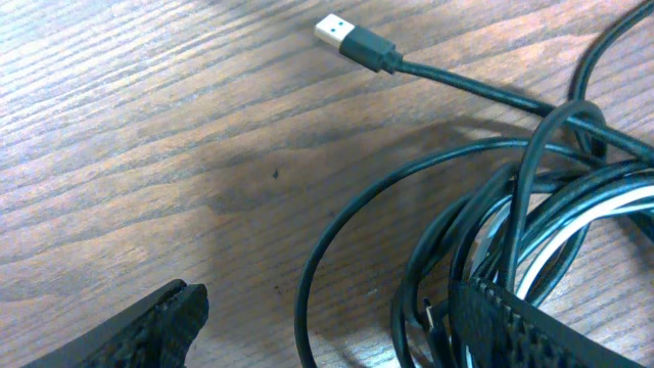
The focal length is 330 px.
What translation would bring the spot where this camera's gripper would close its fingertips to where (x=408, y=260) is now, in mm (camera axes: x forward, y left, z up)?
(29, -30, 5)

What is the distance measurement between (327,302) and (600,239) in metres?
0.109

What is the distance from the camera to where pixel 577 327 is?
12.2 cm

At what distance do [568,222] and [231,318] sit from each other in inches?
5.20

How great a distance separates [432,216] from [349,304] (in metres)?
0.049

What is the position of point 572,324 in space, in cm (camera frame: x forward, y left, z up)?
(12.3, -9.1, -5.2)

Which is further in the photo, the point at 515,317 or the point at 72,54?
the point at 72,54

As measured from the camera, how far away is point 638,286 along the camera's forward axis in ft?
0.403

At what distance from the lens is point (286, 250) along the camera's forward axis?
139mm

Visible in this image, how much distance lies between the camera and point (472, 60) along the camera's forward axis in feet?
0.480

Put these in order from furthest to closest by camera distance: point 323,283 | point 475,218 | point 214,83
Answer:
point 214,83, point 323,283, point 475,218

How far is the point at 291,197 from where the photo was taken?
143 millimetres

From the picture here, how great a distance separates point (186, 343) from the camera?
9.5 centimetres

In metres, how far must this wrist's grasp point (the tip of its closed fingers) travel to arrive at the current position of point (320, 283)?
0.041

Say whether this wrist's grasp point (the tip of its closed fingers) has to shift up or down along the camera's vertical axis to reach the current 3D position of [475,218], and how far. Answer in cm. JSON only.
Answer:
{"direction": "up", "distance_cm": 2.2}

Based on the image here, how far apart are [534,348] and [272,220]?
4.03 inches

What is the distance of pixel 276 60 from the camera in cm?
15.7

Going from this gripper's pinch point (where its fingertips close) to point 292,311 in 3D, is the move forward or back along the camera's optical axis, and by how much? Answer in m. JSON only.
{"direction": "forward", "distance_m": 0.039}

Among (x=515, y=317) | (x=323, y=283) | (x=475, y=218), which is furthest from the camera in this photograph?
(x=323, y=283)

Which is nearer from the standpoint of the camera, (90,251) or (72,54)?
(90,251)

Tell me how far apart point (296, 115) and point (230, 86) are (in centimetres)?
3.6

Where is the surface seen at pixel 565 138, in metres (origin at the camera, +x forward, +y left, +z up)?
(0.137, -0.098, 0.019)

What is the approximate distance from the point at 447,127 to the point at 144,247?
0.142 metres

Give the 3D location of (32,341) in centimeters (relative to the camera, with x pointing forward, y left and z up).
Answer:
(14.3, 13.0, -6.9)

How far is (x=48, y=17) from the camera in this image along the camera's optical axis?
176 mm

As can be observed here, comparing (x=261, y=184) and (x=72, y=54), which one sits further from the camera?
(x=72, y=54)

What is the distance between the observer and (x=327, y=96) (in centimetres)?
15.0
